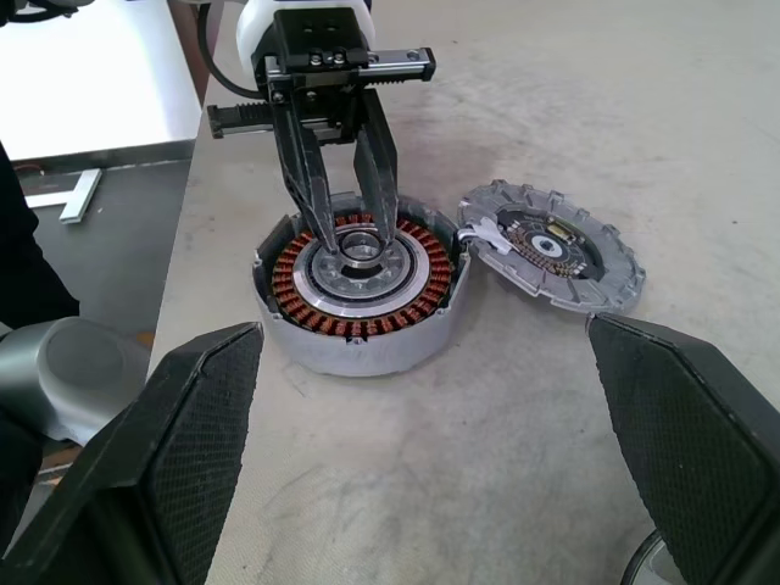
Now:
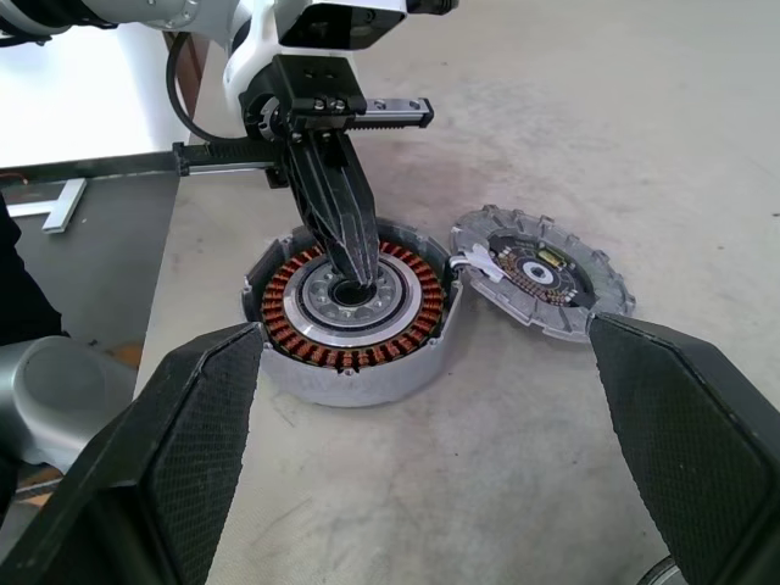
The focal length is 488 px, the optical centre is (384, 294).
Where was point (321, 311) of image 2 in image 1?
[331, 284]
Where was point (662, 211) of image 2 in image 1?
[674, 186]
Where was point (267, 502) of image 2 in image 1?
[279, 468]
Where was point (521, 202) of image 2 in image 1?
[530, 179]
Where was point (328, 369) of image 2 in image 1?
[337, 339]
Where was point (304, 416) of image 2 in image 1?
[314, 386]
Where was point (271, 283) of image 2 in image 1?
[281, 257]
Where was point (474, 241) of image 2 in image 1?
[482, 215]
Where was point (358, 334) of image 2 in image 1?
[367, 305]
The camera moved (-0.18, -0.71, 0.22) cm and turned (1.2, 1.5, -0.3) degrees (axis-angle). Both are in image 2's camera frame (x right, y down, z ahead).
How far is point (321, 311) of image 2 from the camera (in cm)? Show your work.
In image 1: (331, 284)
Lens distortion: small
With the camera's turn undone = (331, 284) rotated by (-1.2, -1.5, 0.3) degrees = (318, 294)
Disparity in y = 294 − 311 = -17 px
Pixels from centre = 294 − 294 = 0 px
Depth = (focal length × move down − pixels from centre × move ahead) ÷ disparity = (488 × (-0.71) − 0 × 0.22) ÷ (-17) = (-346.48 − 0) ÷ (-17) = -346.48 ÷ (-17) = 20.4 cm
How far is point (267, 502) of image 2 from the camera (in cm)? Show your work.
In image 1: (279, 468)
Lens distortion: small
With the camera's turn undone = (279, 468) rotated by (-1.2, -1.5, 0.3) degrees = (264, 480)
Disparity in y = 480 − 502 = -22 px
Pixels from centre = 480 − 294 = 186 px
Depth = (focal length × move down − pixels from centre × move ahead) ÷ disparity = (488 × (-0.71) − 186 × 0.22) ÷ (-22) = (-346.48 − 40.92) ÷ (-22) = -387.4 ÷ (-22) = 17.6 cm
